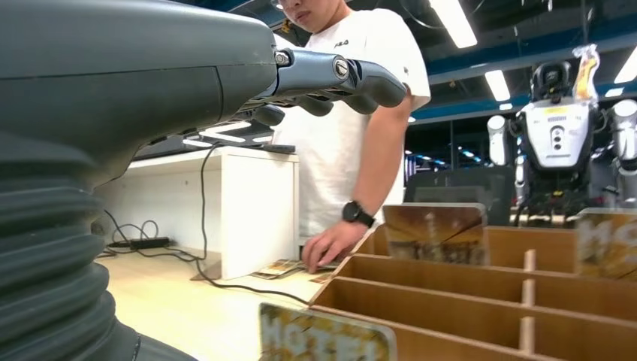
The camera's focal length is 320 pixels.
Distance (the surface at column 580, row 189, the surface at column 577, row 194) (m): 0.03
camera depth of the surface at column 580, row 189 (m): 1.60
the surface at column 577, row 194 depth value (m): 1.61
